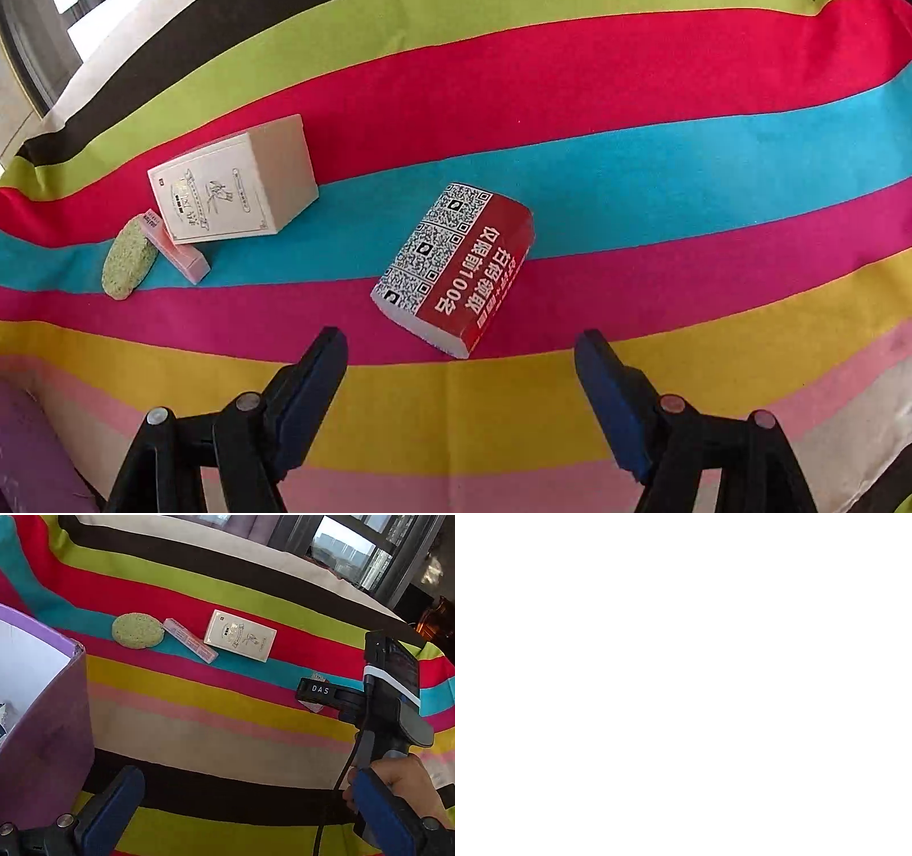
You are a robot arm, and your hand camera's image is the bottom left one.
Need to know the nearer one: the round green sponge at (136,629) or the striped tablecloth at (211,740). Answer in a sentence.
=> It's the striped tablecloth.
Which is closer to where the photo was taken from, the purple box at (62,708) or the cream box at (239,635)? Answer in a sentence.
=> The purple box is nearer the lens.
